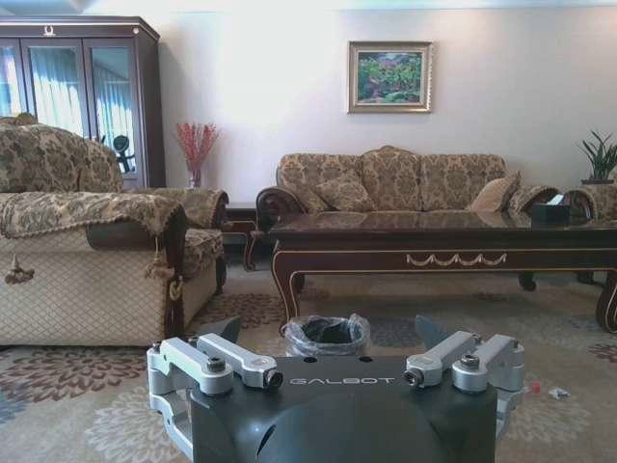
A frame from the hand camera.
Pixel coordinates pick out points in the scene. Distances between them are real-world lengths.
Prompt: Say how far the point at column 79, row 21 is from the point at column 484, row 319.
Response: 3763 millimeters

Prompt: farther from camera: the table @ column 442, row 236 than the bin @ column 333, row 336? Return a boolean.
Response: true

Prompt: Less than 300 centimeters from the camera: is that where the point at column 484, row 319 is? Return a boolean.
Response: true

